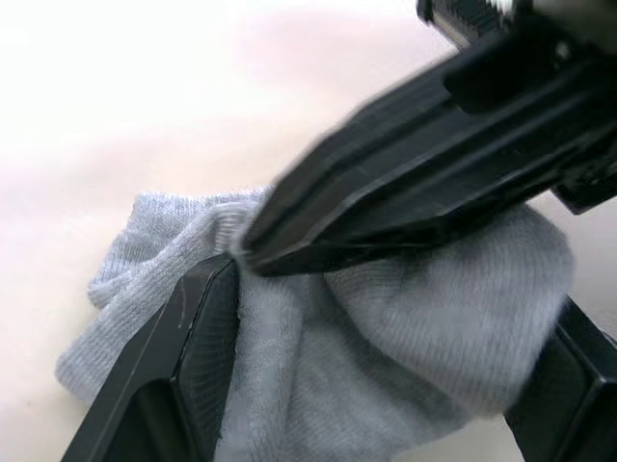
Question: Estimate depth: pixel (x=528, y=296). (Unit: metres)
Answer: Around 0.062 m.

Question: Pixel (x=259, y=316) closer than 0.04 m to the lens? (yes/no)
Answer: No.

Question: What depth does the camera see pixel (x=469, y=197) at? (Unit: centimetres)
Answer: Around 6.4 cm.

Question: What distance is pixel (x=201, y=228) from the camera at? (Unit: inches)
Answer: Around 3.8 in.

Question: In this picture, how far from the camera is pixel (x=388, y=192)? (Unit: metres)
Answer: Around 0.068 m.

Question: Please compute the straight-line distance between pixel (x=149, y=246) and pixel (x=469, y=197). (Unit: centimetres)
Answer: Around 9.0 cm.

